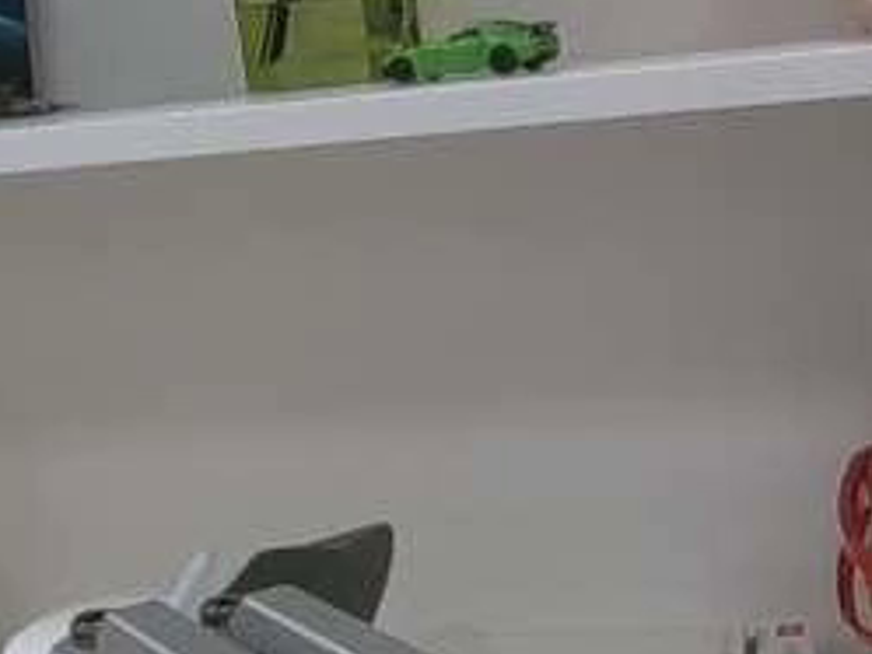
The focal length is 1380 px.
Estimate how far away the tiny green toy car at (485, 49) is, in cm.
25.2
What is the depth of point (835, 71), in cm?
20.4
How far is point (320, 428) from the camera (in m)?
0.331
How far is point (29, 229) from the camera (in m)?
0.334
